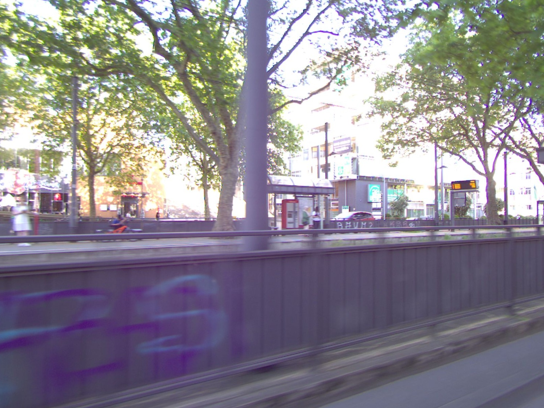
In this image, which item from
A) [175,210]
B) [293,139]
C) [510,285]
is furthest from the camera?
[175,210]

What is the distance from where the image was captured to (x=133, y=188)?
5155 centimetres

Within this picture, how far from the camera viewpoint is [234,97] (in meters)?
2.39

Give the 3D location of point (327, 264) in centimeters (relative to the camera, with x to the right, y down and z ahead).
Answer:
(154, 162, 1011)

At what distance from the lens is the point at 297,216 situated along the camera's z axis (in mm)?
20847

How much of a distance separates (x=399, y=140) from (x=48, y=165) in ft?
106

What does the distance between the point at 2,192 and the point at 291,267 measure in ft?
177

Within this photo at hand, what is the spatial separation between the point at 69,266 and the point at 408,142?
3156cm

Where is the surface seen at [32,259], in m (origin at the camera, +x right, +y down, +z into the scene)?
(-6.63, 1.48, 9.54)

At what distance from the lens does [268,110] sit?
263 cm

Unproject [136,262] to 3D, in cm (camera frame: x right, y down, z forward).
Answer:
(-386, 160, 995)

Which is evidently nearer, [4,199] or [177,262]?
[177,262]

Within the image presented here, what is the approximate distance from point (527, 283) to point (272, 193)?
375cm

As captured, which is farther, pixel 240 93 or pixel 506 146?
pixel 506 146

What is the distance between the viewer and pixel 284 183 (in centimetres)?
1851

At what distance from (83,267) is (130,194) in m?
43.7

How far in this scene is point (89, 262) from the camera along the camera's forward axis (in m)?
9.85

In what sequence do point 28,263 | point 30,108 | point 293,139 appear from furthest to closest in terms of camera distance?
point 293,139 → point 30,108 → point 28,263

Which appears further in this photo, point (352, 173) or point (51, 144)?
point (352, 173)

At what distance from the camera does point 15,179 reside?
159 ft

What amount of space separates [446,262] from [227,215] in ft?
45.3

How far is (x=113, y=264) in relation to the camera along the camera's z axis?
378 inches

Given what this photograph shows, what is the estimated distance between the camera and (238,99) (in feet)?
8.63
